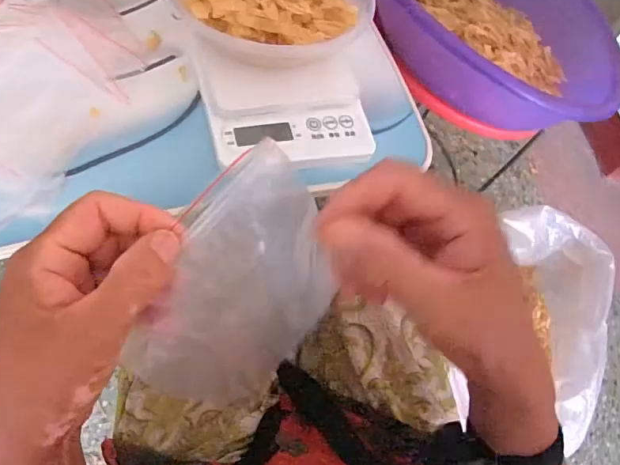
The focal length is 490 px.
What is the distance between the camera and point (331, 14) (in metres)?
0.391

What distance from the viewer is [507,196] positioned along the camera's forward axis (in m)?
1.157

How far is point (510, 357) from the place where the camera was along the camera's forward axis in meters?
0.221

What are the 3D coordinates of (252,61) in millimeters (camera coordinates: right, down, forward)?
(-39, -141, 383)

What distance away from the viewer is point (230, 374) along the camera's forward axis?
36.9 centimetres

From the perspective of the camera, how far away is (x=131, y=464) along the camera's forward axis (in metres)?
0.324

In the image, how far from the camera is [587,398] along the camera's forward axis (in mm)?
542

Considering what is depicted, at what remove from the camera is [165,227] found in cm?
21.7

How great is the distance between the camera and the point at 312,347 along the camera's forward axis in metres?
0.479

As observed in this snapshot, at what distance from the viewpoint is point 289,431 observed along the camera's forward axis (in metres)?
0.381
